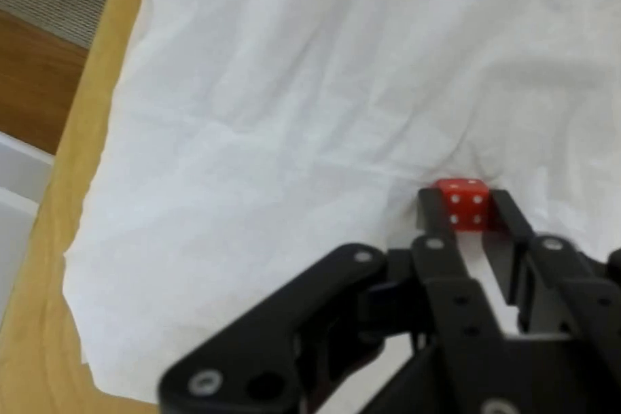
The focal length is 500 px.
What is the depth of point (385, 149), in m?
0.169
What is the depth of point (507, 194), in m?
0.162
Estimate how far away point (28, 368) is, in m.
0.201
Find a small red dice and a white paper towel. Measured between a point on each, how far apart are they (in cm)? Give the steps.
Small red dice: at (467, 192), depth ≈ 16.2 cm
White paper towel: at (367, 59), depth ≈ 16.3 cm
Gap in the image plane ≈ 5.4 cm
Depth gap = 16.3 - 16.2 = 0.1 cm
Distance = sqrt(gap in the image plane^2 + depth gap^2) = sqrt(5.4^2 + 0.1^2) = 5.4 cm
